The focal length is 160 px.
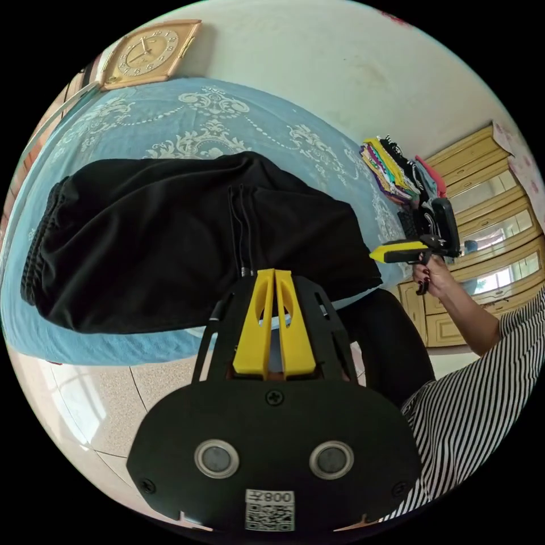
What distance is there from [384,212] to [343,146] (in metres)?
0.424

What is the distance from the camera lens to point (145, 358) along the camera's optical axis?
14.4 centimetres

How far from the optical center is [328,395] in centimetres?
4.6

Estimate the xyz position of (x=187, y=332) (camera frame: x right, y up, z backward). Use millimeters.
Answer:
(-103, -63, -162)

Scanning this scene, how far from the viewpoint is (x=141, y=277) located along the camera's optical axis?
141mm

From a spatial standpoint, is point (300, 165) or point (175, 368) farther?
point (175, 368)

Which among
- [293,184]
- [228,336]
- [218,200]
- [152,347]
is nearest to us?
[228,336]

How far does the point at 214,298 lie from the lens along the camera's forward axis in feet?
0.600

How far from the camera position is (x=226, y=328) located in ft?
0.254

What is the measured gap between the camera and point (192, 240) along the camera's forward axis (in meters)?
0.190

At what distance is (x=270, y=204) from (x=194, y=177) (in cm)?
13.4

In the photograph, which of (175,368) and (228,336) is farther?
(175,368)

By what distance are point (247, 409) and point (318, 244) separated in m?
0.285

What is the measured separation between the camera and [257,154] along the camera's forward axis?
0.891 ft

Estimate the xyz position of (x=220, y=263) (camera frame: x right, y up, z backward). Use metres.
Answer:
(-0.073, 0.019, -0.202)

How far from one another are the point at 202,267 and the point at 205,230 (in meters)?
0.055

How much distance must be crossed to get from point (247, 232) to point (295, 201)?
0.126 metres

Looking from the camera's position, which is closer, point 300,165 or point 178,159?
point 178,159

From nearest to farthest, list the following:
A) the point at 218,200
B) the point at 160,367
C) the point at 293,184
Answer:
1. the point at 218,200
2. the point at 293,184
3. the point at 160,367

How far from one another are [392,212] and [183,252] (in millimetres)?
988

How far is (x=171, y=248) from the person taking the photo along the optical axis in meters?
0.172

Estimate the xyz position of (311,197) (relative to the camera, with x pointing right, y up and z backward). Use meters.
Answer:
(0.077, 0.172, -0.314)

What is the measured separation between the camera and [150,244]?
0.155 metres
